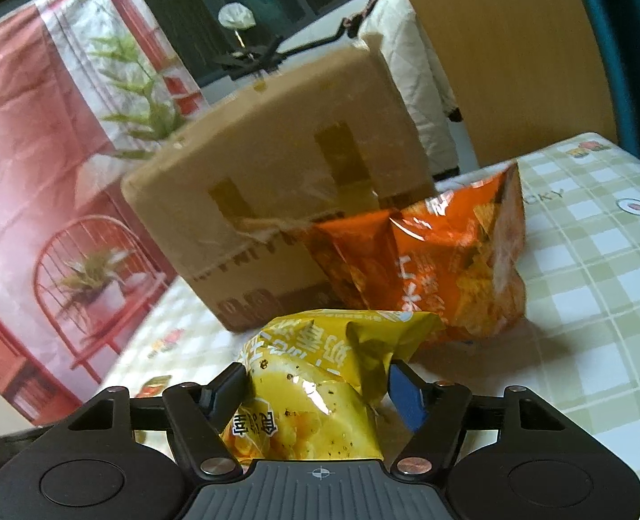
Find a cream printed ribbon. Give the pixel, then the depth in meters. I can't tell, because I don't see any cream printed ribbon.
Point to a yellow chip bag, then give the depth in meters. (315, 398), 0.105 metres
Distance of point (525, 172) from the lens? 0.402 metres
